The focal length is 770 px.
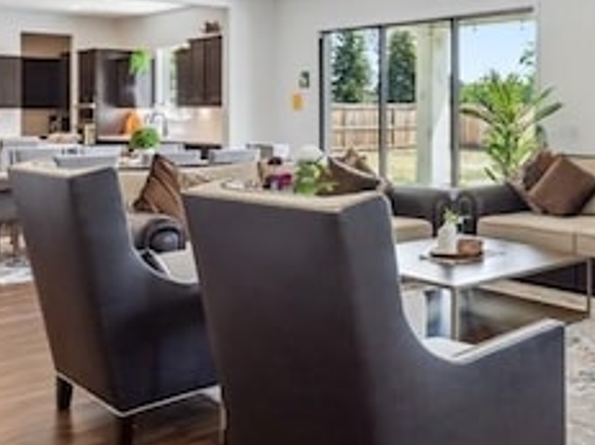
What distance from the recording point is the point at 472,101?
752 centimetres

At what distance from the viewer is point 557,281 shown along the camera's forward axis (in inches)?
206

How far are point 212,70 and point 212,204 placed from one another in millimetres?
8302

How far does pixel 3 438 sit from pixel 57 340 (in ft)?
1.26

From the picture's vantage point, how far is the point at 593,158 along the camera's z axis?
5.70 meters

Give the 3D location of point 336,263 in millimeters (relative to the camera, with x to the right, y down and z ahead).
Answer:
(98, 90, 1861)

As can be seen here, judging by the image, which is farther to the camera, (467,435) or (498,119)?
(498,119)

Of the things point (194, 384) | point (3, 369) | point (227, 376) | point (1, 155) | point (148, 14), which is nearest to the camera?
point (227, 376)

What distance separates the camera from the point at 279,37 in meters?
10.1

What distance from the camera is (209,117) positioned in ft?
35.5

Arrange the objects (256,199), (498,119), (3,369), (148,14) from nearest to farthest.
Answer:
(256,199)
(3,369)
(498,119)
(148,14)

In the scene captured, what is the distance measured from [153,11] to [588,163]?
8143 mm

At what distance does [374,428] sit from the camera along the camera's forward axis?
77.3 inches

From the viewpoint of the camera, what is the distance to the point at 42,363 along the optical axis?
451 cm

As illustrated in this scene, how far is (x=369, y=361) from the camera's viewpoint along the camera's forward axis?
1.91 m

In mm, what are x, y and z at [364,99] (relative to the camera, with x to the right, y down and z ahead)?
(780, -1446, 9108)

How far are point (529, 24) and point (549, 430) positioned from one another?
208 inches

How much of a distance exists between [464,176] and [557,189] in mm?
2379

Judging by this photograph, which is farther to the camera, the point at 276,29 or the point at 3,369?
the point at 276,29

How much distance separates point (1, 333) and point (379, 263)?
372cm

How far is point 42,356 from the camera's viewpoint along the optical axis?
15.2ft

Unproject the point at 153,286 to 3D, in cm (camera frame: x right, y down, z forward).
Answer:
(-51, 22, 326)

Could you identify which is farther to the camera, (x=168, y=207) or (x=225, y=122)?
(x=225, y=122)
